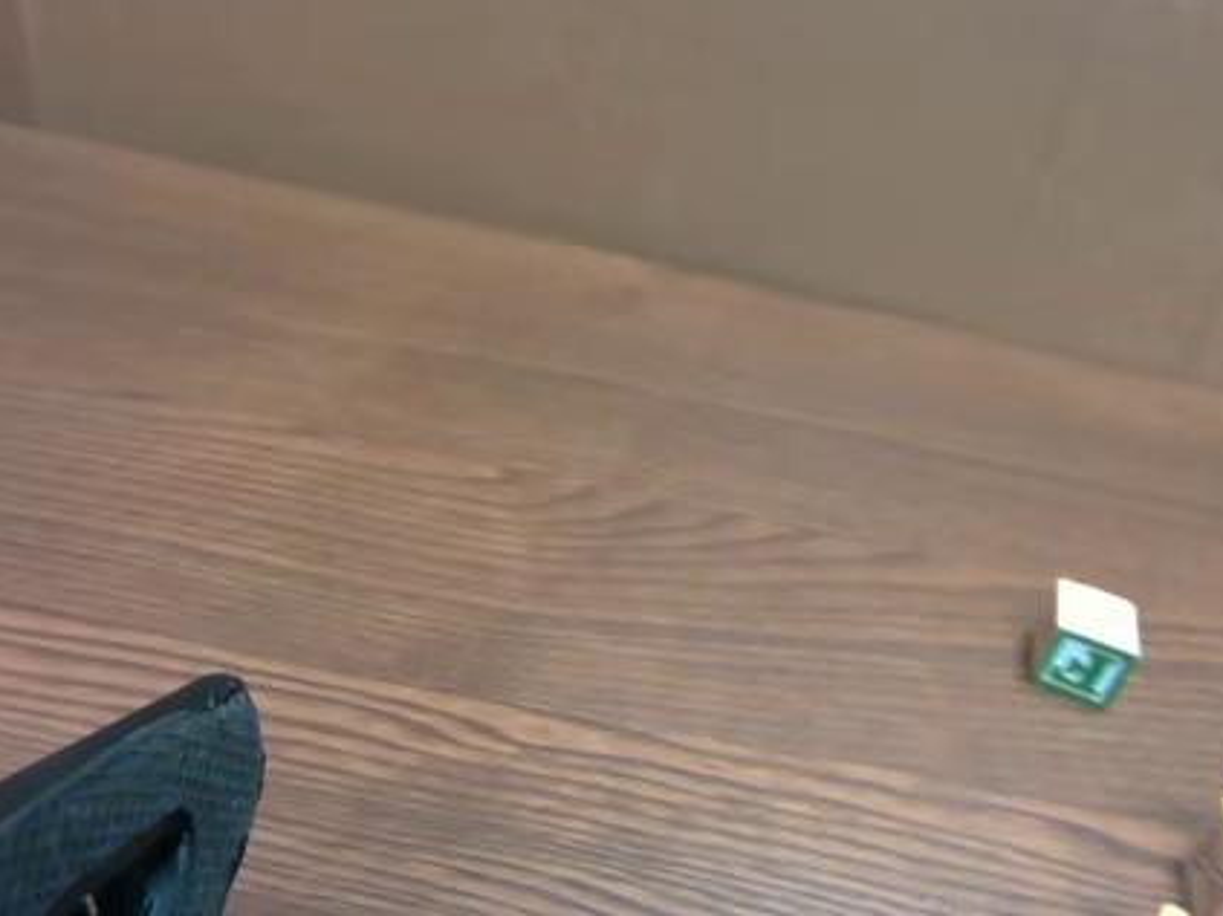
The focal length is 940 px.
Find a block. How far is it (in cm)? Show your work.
Pixel: (1091, 654)
Edge pixels: (1076, 698), (1107, 592)
Apparent size = √((1107 - 1076)² + (698 - 592)²) = 110 px
Physical size ≈ 4.1 cm
Distance from the camera = focal length · physical size / apparent size = 940 · 4.1 / 110 = 35.0 cm
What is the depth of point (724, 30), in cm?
55.5
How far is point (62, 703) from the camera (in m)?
0.262
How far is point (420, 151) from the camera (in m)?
0.609
